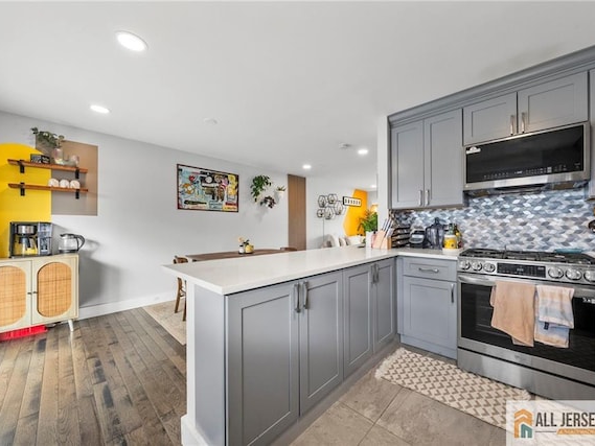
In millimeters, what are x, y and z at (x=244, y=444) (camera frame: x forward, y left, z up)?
(1181, 247, -1038)

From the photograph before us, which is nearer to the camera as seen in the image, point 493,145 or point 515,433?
point 515,433

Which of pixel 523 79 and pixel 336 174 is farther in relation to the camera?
pixel 336 174

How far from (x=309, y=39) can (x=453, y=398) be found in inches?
104

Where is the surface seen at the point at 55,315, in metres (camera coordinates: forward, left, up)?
(2.84, 2.65, -1.02)

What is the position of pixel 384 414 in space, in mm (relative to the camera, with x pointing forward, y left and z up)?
(1579, -558, -1221)

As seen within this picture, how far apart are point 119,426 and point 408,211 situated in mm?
3171

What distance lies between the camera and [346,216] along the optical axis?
7.88 m

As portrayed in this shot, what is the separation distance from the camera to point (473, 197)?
2.53m

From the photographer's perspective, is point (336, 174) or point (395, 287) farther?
point (336, 174)

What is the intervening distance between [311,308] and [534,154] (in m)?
2.16

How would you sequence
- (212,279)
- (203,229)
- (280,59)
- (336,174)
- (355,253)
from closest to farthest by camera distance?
1. (212,279)
2. (280,59)
3. (355,253)
4. (203,229)
5. (336,174)

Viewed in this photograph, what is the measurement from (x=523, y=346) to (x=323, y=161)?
156 inches

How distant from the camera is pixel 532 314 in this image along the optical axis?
64.5 inches

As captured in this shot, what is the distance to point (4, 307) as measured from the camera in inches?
101

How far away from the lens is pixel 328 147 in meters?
4.08

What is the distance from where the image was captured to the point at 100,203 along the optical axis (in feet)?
11.4

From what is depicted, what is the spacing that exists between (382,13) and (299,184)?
4.93 m

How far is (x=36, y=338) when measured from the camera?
2.76m

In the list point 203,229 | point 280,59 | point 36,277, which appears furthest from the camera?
point 203,229

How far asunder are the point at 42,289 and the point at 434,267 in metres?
4.00

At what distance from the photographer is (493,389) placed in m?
1.78

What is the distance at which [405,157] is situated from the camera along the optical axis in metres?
2.74
